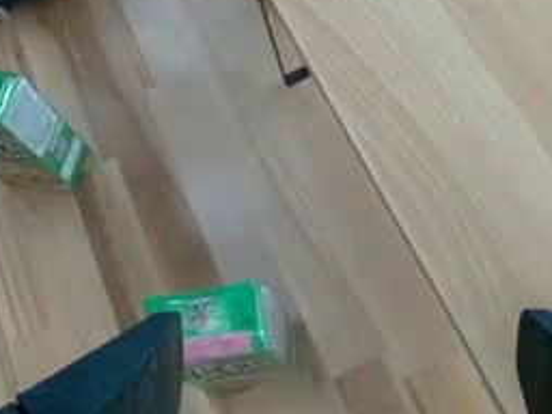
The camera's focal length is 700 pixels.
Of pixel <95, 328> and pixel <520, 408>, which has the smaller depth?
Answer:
pixel <520, 408>
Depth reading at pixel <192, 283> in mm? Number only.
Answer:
543
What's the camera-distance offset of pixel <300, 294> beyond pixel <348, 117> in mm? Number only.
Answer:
116
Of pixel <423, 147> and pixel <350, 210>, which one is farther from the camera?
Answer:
pixel <350, 210>
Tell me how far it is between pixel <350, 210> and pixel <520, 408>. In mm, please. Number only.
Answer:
242
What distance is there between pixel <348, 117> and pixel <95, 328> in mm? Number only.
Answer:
270
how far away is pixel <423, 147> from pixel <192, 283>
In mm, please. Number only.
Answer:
231
